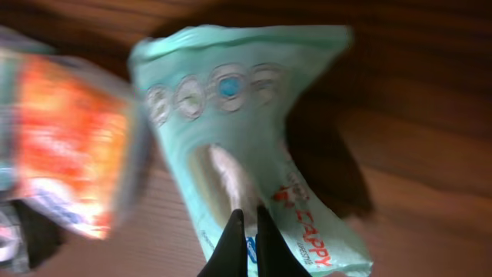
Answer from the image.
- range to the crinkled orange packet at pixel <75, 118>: 3.9 inches
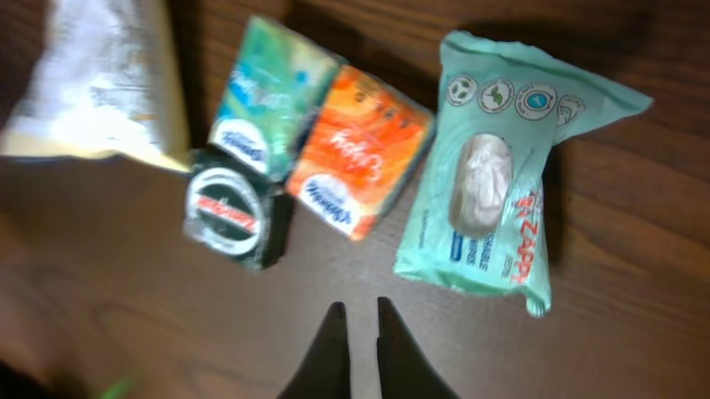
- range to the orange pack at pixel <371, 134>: 6.6 inches
